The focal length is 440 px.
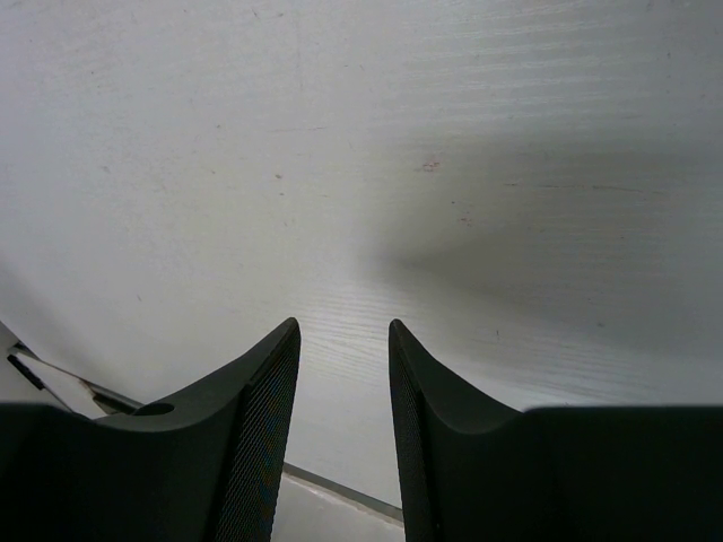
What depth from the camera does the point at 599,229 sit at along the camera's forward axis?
12.6cm

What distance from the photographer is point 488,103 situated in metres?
0.118

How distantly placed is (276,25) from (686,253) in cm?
13.4

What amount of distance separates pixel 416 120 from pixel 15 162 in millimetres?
275

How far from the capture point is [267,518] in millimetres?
99

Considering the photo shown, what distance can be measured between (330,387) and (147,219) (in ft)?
0.473

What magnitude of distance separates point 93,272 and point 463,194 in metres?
0.307

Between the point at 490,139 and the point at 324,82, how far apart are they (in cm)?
5.4

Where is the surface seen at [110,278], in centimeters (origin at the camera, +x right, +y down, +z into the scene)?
(-18.7, 0.0, 32.5)

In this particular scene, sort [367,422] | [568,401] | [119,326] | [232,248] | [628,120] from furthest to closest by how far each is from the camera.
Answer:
1. [119,326]
2. [367,422]
3. [232,248]
4. [568,401]
5. [628,120]

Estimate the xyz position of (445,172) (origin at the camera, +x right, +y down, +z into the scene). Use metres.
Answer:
(0.026, -0.033, 0.138)

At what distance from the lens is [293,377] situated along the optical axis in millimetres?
135

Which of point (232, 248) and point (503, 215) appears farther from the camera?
point (232, 248)

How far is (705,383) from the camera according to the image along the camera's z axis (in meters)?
0.143

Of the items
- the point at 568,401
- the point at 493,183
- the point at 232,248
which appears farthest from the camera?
the point at 232,248

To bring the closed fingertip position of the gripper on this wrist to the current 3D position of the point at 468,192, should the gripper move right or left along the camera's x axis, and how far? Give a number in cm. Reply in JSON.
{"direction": "right", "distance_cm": 4.0}

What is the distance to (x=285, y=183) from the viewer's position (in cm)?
17.4

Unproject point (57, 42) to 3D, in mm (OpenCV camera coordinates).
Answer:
(-127, -98, 182)

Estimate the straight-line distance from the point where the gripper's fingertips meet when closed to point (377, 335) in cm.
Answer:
6.6

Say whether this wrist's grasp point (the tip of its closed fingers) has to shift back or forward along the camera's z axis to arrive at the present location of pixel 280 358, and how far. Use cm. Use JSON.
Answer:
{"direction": "back", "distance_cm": 3.8}

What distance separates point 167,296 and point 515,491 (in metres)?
0.297

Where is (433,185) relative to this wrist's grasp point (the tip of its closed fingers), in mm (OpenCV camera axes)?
(29, -46, -6)

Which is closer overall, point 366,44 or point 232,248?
point 366,44

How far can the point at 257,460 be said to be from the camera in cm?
8.9

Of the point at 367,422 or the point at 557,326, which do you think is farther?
the point at 367,422

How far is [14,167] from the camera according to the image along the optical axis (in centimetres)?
28.0

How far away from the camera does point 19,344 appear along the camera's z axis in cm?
74.9
